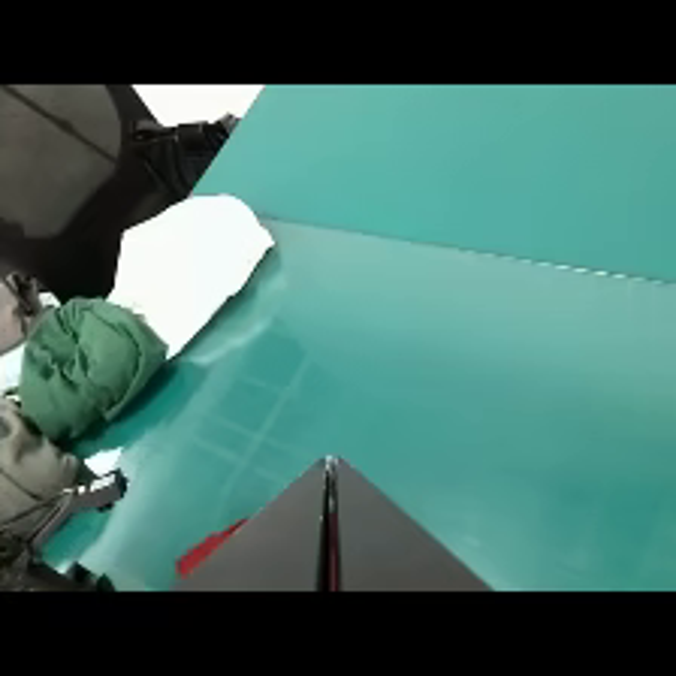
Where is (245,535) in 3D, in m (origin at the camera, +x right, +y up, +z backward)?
(-0.008, -0.028, -0.123)

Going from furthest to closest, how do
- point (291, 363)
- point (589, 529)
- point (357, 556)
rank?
point (291, 363) → point (589, 529) → point (357, 556)

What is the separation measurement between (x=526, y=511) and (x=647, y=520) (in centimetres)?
9.5

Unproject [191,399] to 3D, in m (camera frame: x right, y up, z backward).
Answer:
(-0.128, -0.031, -0.876)

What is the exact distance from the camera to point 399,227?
2.875 ft

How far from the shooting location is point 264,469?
77.0 centimetres

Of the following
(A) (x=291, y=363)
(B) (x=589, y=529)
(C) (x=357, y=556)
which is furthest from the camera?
(A) (x=291, y=363)

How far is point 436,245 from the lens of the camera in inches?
32.92

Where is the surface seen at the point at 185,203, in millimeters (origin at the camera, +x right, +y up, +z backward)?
(-156, 250, -1002)

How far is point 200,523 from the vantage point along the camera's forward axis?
2.519 feet

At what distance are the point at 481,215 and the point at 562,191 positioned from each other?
9.3 cm

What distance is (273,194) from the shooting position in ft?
3.34

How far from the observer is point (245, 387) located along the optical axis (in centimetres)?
84.8

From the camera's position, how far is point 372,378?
772 mm

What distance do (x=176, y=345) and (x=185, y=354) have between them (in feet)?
0.07

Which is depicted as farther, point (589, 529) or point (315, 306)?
point (315, 306)

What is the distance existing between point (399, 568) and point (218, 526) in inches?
26.24

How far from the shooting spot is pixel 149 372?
89.9 centimetres

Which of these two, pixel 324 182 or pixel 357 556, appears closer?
pixel 357 556

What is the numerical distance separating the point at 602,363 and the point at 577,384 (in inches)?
1.22

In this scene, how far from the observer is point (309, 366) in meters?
0.82

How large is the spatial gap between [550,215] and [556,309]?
132mm

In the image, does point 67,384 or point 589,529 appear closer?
point 589,529
